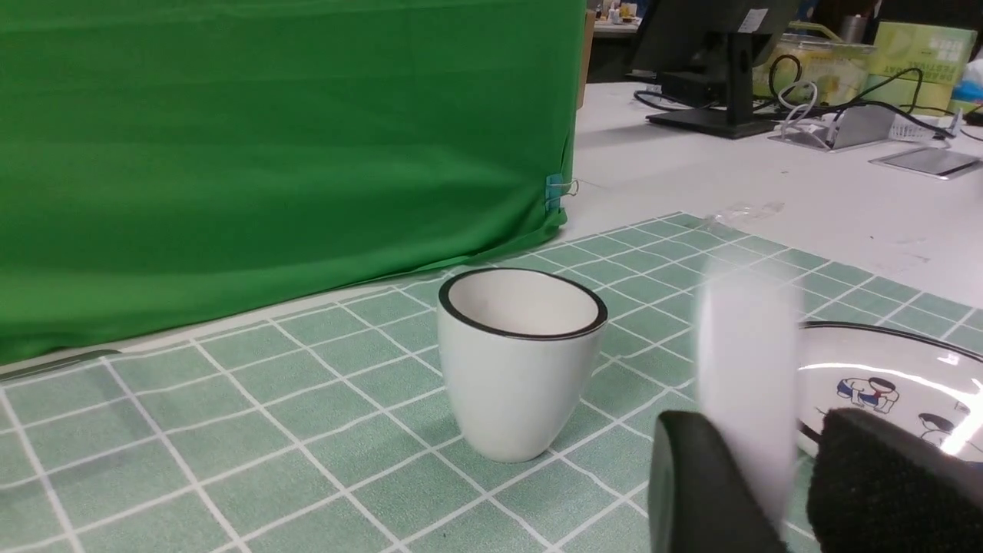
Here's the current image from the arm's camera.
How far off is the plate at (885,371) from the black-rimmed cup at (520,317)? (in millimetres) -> 253 millimetres
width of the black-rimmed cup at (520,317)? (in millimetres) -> 68 millimetres
